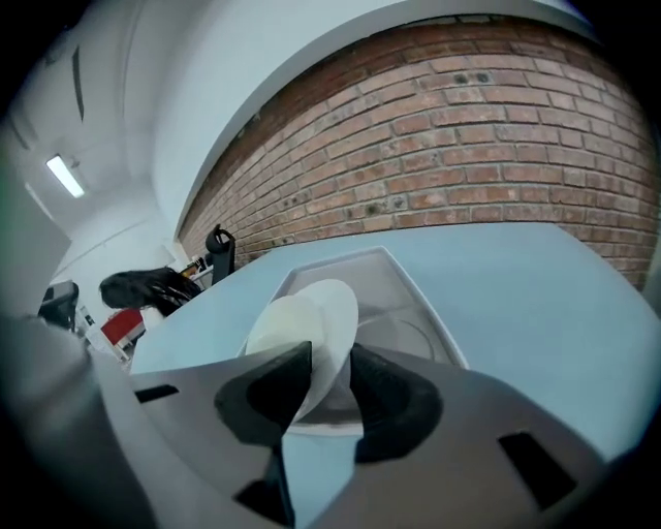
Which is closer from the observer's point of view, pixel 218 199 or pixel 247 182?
pixel 247 182

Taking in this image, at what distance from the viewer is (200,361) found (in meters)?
0.21

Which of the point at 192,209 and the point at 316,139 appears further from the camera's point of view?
the point at 192,209

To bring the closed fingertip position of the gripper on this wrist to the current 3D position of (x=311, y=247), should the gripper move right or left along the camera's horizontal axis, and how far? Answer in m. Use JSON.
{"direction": "left", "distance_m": 0.071}

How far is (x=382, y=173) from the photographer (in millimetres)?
457

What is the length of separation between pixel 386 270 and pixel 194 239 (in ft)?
8.58

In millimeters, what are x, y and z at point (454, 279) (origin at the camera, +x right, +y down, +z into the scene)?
(204, 19, 215)

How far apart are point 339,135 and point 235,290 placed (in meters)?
0.64

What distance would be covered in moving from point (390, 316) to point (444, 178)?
47.1 cm

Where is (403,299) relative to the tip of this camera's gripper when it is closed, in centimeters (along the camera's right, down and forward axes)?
(10.1, -1.3, 8.1)

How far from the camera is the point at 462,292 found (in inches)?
7.30

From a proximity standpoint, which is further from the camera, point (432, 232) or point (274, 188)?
point (274, 188)

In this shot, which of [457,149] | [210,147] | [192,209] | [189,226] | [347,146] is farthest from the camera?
[189,226]

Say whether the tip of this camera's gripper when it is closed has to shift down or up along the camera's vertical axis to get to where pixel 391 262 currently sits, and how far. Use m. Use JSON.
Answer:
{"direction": "up", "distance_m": 0.062}

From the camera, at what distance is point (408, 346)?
0.13 meters

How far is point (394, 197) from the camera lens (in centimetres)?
47.9

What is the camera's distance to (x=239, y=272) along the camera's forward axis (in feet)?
2.19

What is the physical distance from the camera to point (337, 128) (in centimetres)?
44.3

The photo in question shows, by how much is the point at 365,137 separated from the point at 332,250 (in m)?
0.40

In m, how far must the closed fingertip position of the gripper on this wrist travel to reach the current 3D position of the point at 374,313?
0.10

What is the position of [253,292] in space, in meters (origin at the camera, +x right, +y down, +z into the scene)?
(-0.213, 0.070, 0.407)

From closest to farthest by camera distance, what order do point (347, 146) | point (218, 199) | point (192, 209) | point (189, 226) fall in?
point (347, 146)
point (218, 199)
point (192, 209)
point (189, 226)

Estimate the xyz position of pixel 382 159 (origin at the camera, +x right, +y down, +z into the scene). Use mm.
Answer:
(171, -352, 434)

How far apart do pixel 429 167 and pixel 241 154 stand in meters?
0.93

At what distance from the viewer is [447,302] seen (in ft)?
0.60

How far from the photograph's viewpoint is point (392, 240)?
44.7 centimetres

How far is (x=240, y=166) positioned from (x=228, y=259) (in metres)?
0.55
